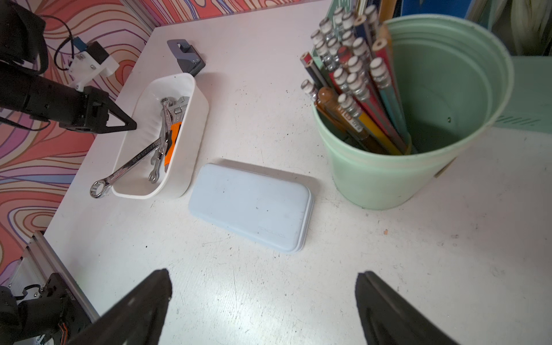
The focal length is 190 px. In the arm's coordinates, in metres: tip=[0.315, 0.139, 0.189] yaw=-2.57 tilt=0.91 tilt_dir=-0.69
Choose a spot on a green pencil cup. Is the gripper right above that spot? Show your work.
Green pencil cup: pixel (453, 61)
Where the gripper would land: (321, 267)
Error right in the picture ≈ 0.124 m
Error up in the picture ≈ 0.132 m
Picture right, in the arm's axes = (cos(yaw), sin(yaw)) = (cos(-2.57), sin(-2.57)) = (-0.841, -0.541)
Picture up, in the arm's axes = (-sin(yaw), cos(yaw)) = (0.541, -0.841)
Move = error right · picture right + error up · picture up = 0.124 · (-0.841, -0.541) + 0.132 · (0.541, -0.841) = (-0.033, -0.178) m
New position = tip + move = (0.315, 0.139) + (-0.033, -0.178) = (0.282, -0.039) m
Distance to move = √((-0.033)² + (-0.178)²) = 0.181 m
Lined up (within 0.02 m)? 0.181 ≥ 0.02, so no
